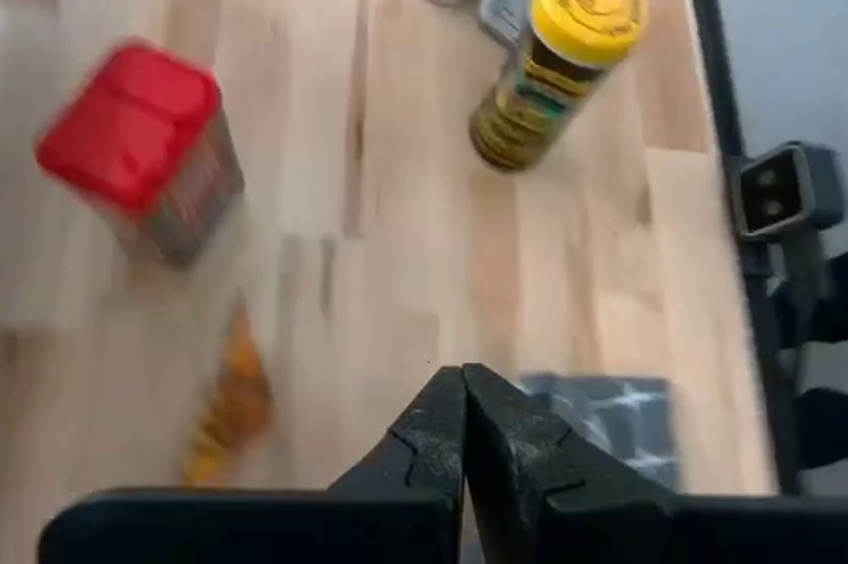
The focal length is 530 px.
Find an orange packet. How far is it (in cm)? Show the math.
Pixel: (227, 407)
Edges: (212, 396), (271, 416)
Apparent span = sqrt((271 - 212)^2 + (416 - 396)^2) = 62 px
Actual span ≈ 3.0 cm
Distance = focal length * actual span / apparent span = 530 * 3.0 / 62 = 25.6 cm
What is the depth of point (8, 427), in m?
0.235
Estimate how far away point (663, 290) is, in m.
0.308
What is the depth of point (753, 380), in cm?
30.3
